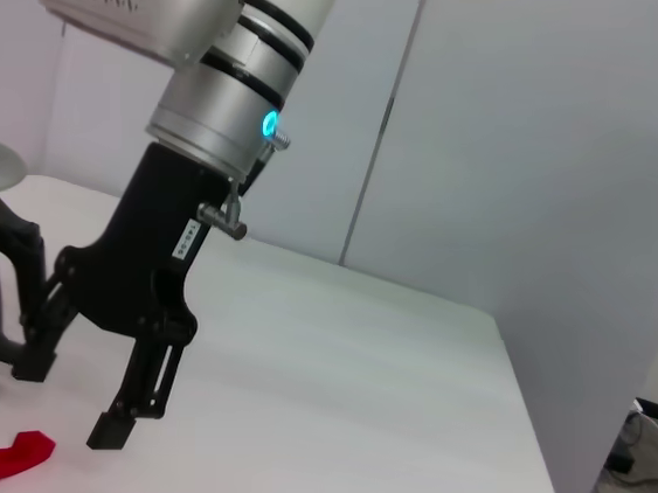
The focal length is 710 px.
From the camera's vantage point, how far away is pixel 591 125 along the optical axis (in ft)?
2.603

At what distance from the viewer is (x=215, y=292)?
26.96 inches

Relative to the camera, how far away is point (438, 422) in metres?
0.571

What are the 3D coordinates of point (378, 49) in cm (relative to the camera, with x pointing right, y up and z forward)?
(5.4, 21.8, 79.1)

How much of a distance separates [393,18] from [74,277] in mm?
541

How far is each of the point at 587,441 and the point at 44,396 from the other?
691mm

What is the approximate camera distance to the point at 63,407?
1.487 ft

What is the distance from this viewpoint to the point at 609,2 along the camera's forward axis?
0.757 metres

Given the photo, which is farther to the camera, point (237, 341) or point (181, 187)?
point (237, 341)

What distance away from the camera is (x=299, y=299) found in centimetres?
72.8

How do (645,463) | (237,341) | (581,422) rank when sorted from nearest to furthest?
(237,341), (581,422), (645,463)

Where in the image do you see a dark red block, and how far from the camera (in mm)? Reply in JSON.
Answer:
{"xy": [6, 458], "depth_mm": 381}

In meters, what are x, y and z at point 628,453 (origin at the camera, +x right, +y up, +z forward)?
(0.918, -0.638, 2.193)

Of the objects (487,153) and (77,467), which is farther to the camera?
(487,153)

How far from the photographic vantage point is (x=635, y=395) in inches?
34.52

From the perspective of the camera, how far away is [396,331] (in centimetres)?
72.1

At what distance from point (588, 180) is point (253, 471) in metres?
0.544

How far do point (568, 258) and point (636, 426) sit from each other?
6.273ft
